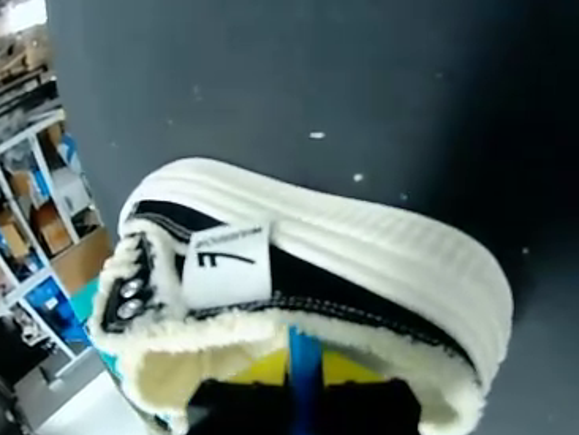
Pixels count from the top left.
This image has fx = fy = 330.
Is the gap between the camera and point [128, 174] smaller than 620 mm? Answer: yep
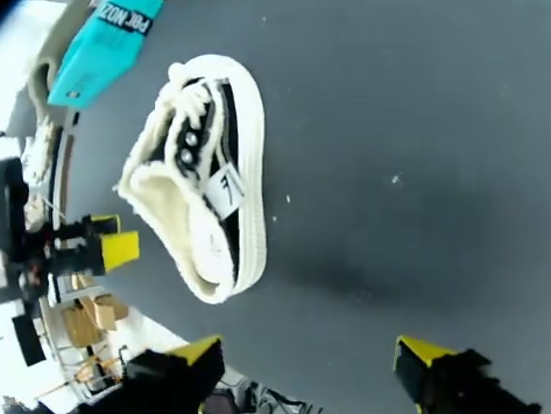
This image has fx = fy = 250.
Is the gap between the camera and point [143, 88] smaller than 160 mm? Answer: nope
